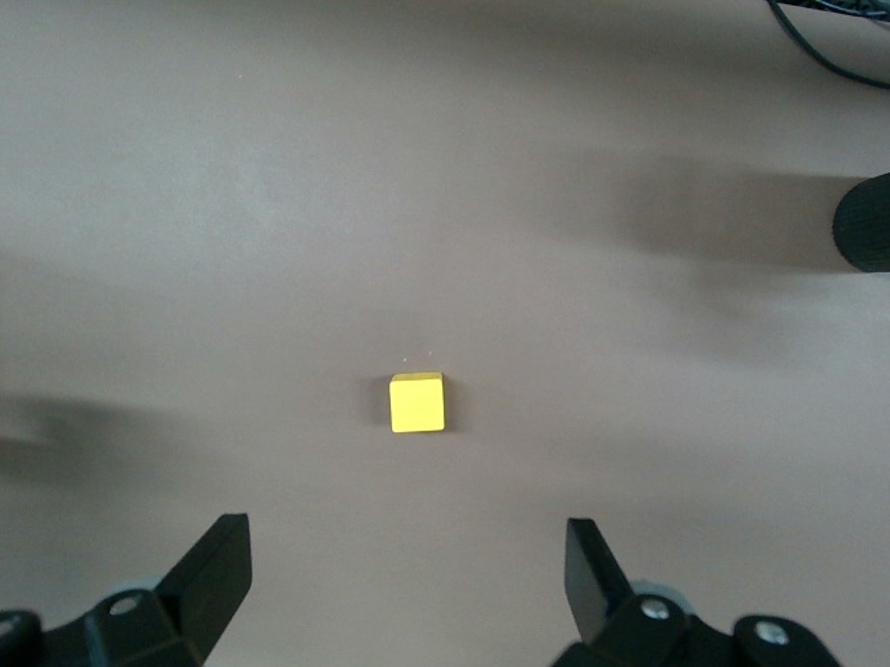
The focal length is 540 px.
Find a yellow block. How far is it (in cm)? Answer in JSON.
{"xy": [415, 392], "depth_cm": 50.7}
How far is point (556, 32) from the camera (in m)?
0.531
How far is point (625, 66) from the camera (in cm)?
53.3
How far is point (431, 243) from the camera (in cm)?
54.7
